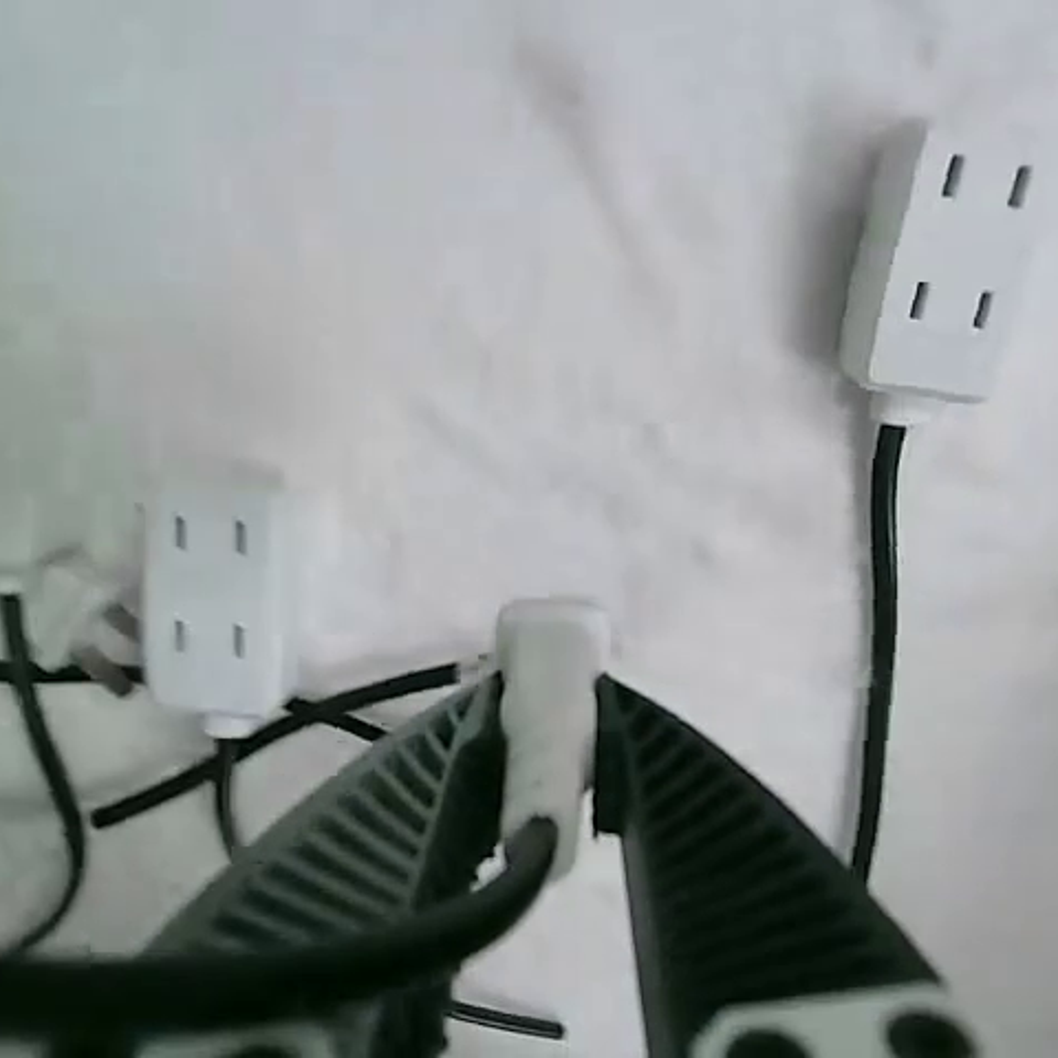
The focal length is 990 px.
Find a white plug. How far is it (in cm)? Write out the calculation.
Pixel: (953, 210)
Edges: (903, 423), (972, 139)
Span in the image = sqrt((972 - 903)^2 + (423 - 139)^2) = 292 px
Actual span: about 5.6 cm
Depth = focal length * actual span / span in the image = 990 * 5.6 / 292 = 19.0 cm
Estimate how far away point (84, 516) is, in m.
0.223
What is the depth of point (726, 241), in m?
0.205
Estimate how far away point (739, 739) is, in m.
0.234
